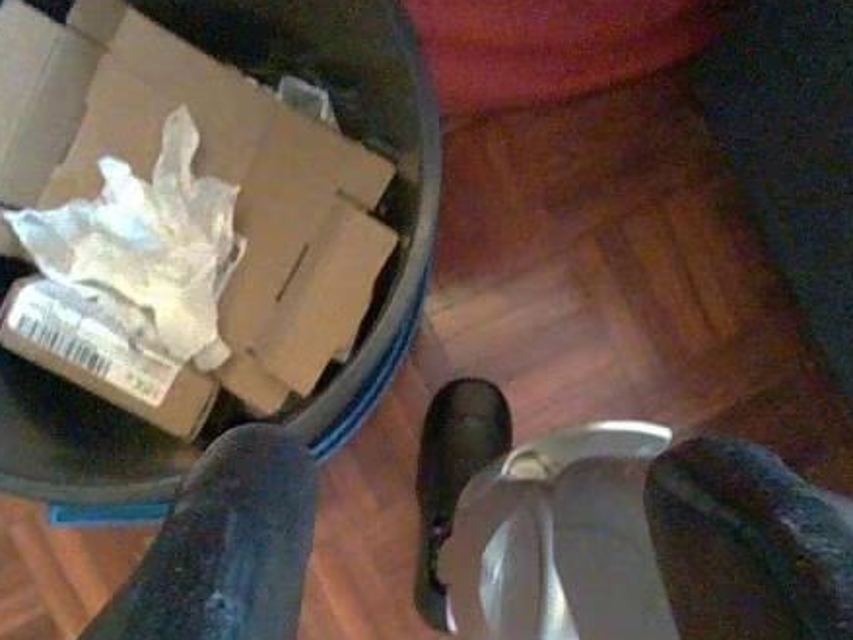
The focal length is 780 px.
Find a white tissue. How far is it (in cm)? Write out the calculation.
Position in the image: (154, 251)
Edge pixels: (99, 167), (218, 364)
Size in the image = sqrt((218 - 99)^2 + (364 - 167)^2) = 230 px
Physical size ≈ 13.5 cm
Depth = focal length * physical size / size in the image = 780 * 13.5 / 230 = 45.8 cm
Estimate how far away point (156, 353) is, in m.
0.466
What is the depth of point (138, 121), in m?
0.464
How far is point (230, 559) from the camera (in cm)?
6.8
